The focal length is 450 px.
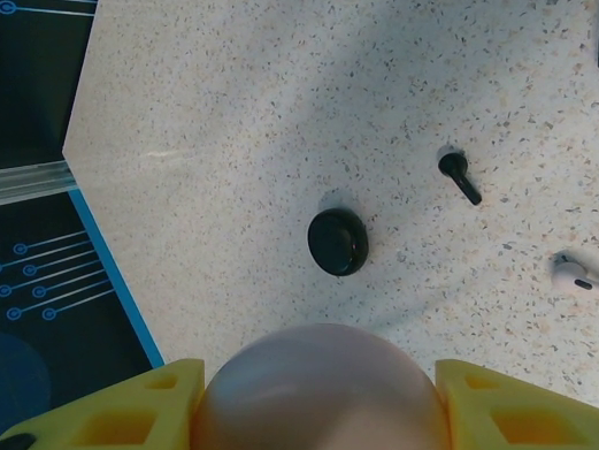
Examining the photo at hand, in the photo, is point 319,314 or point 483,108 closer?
point 483,108

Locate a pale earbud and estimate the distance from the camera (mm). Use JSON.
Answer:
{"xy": [586, 279], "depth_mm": 212}

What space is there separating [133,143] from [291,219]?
0.27m

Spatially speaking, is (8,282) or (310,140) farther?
(8,282)

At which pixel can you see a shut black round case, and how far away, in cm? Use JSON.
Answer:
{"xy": [338, 241], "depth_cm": 31.1}

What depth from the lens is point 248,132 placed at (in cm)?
37.9

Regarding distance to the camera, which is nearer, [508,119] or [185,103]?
[508,119]

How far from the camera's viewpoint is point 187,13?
39.7cm

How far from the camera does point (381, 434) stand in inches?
2.80

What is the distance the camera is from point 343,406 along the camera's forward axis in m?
0.07

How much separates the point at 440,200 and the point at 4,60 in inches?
20.73

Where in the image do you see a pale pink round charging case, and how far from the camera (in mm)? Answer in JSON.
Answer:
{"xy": [322, 416], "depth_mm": 72}

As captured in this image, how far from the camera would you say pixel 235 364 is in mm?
81

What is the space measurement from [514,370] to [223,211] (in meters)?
0.28

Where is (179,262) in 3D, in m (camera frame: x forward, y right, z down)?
(0.528, -0.138, 0.044)

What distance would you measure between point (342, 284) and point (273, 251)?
0.257ft

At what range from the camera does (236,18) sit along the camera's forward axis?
35.4 cm

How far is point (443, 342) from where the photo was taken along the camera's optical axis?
11.54 inches

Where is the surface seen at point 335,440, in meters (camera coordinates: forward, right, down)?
(0.071, 0.006, 0.034)

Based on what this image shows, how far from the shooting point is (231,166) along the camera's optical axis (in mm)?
408
